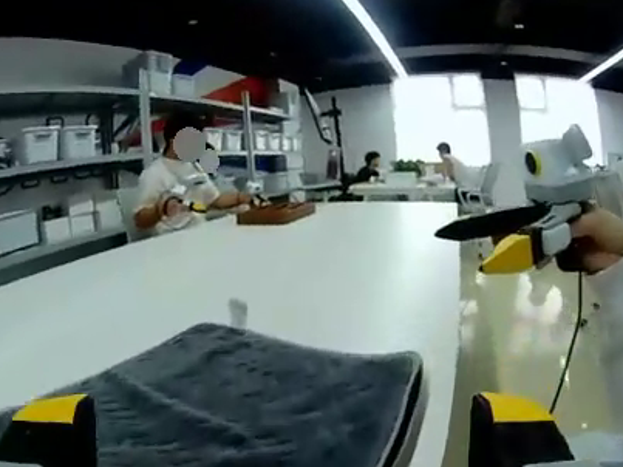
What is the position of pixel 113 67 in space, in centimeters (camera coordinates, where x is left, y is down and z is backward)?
(199.1, -178.9, -263.6)

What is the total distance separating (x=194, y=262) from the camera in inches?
32.70

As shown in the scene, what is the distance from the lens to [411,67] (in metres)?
5.246

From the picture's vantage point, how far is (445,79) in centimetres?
521.7

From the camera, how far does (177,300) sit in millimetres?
558

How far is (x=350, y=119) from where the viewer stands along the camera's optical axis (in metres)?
5.946

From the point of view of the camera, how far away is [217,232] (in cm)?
125.1

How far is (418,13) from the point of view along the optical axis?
3454 mm

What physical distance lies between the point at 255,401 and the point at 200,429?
6.1cm

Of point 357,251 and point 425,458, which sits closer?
point 425,458

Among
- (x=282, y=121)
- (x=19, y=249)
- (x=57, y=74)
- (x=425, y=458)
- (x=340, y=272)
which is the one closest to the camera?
(x=425, y=458)

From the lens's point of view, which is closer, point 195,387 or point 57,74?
point 195,387

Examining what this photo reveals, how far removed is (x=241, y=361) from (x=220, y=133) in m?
3.445

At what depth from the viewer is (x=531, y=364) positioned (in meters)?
1.539

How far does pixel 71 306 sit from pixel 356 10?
11.335 ft

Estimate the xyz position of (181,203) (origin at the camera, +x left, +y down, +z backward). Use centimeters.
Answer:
(59.8, -14.6, -143.3)

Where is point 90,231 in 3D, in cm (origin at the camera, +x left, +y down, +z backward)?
(176.1, -4.6, -219.7)

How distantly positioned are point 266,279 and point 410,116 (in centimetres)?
573.5

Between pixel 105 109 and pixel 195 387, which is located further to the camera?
pixel 105 109

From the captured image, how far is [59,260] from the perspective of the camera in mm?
1987

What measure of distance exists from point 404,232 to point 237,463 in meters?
0.913

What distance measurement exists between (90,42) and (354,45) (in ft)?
12.276

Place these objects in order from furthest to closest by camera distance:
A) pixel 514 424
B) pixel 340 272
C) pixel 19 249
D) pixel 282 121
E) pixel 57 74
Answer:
pixel 282 121 > pixel 57 74 > pixel 19 249 > pixel 340 272 > pixel 514 424
